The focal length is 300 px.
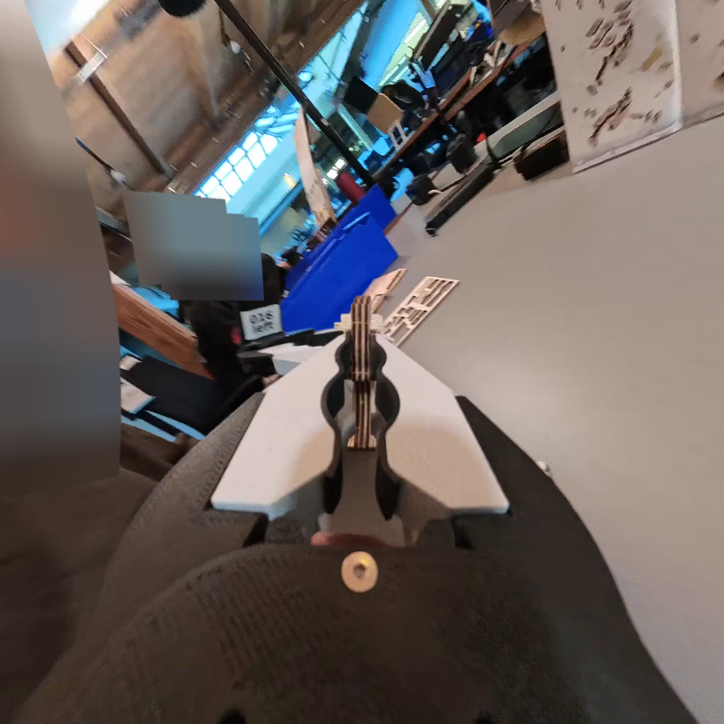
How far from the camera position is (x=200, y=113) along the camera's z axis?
4842 millimetres

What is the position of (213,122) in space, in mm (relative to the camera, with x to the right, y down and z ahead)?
(-2409, -3901, 4944)

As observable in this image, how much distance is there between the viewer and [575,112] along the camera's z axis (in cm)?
29.5

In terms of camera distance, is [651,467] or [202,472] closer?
[202,472]

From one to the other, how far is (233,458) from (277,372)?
15.3cm

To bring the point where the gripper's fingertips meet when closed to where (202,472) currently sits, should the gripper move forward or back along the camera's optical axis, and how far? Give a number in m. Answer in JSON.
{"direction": "back", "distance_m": 0.082}

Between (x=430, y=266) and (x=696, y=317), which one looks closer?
(x=696, y=317)

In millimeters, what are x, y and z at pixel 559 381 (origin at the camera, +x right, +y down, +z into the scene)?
(118, 12, 182)

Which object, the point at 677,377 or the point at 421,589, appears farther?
the point at 677,377

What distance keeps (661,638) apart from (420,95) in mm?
3343

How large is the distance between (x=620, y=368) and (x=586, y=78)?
29.3 cm

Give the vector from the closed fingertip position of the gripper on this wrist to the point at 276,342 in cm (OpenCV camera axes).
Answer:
(-7.7, -0.3, 12.1)

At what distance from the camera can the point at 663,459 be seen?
125 mm

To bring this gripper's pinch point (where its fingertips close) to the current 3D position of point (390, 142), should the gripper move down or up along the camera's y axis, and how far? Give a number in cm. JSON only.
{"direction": "up", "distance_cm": 337.1}

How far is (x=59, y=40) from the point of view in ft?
5.533

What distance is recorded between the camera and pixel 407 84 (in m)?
2.518

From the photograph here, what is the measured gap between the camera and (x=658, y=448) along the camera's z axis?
0.421ft

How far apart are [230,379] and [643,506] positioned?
123.9cm

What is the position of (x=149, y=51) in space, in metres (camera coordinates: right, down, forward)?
(-2.336, -3.425, 3.346)

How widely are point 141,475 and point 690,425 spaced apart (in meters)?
0.384

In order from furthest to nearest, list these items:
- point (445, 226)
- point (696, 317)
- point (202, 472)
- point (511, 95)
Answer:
point (511, 95) → point (445, 226) → point (696, 317) → point (202, 472)

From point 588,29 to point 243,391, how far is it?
112.0 centimetres

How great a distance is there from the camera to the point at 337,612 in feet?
0.149

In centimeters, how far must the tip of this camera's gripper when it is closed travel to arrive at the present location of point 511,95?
250.4

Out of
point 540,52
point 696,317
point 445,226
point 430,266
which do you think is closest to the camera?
point 696,317

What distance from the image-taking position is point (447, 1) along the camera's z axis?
1587mm

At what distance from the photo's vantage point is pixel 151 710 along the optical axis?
37 mm
